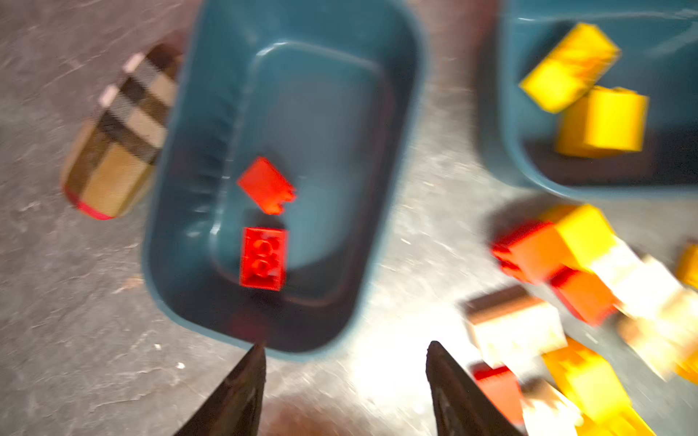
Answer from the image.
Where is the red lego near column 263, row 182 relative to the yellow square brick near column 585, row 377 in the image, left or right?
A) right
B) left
B)
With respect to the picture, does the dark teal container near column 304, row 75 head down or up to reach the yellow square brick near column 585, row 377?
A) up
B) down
B)
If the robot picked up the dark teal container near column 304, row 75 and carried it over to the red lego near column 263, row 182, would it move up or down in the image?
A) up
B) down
B)
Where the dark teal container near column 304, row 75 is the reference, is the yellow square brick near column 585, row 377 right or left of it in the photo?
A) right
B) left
A)
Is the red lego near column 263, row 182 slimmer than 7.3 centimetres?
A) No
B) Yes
B)
